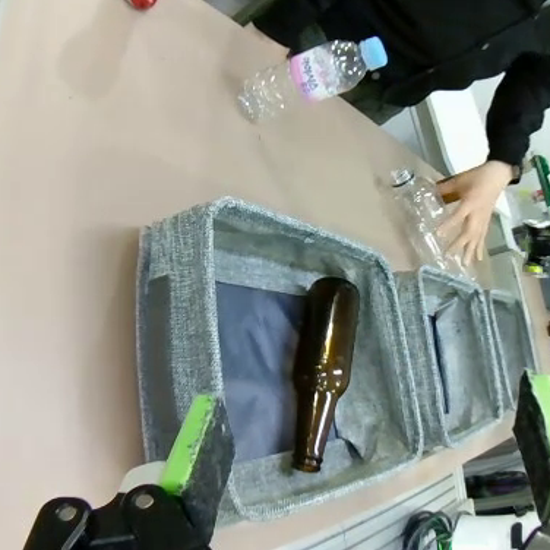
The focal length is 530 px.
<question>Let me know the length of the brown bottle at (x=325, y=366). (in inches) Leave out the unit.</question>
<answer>7.3</answer>
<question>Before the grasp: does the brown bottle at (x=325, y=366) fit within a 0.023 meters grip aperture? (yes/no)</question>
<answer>No.</answer>
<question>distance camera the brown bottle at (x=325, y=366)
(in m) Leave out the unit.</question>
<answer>0.474</answer>
